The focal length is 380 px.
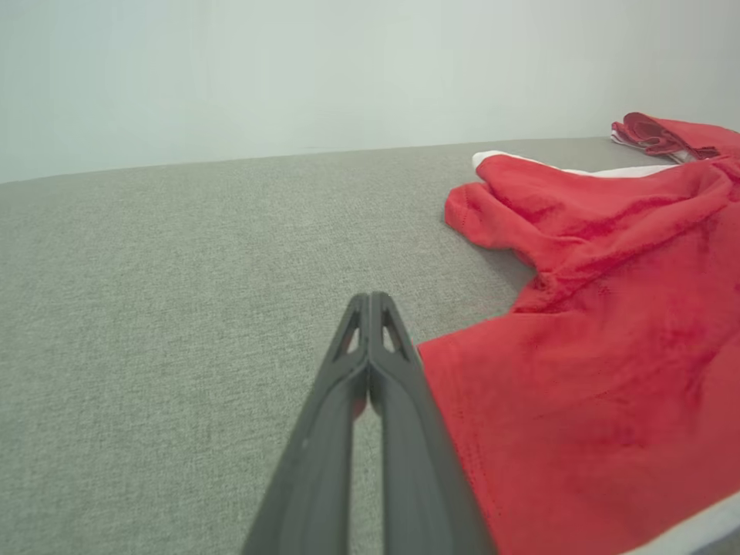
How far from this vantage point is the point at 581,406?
0.164 meters

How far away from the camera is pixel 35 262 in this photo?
240 mm

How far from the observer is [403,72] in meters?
0.589

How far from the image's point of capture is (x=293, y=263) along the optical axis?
24.5 cm

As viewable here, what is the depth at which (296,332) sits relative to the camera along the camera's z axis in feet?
0.663

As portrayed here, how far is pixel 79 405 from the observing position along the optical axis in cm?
16.4

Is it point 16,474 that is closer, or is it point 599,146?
point 16,474

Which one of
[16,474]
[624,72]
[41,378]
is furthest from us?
[624,72]

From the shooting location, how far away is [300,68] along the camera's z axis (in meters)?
0.543

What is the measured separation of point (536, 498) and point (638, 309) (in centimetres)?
12.5

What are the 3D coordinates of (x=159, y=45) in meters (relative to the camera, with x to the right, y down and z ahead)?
(-0.272, -0.301, 0.478)

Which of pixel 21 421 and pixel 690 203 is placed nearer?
pixel 21 421

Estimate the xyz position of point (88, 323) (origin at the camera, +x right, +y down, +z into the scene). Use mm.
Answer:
(-157, 25, 200)

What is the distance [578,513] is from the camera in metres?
0.138

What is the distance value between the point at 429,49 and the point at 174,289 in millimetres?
550

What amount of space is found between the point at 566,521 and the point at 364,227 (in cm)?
21.1

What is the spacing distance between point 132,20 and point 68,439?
523 mm

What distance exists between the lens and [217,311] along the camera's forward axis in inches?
8.26

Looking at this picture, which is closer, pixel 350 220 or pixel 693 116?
pixel 350 220

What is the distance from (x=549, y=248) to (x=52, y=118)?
0.619 m

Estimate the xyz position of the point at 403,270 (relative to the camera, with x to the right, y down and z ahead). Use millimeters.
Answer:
(22, -4, 245)

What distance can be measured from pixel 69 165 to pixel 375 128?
1.492ft

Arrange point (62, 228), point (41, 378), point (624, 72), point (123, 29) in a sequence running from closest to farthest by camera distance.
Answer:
point (41, 378) → point (62, 228) → point (123, 29) → point (624, 72)
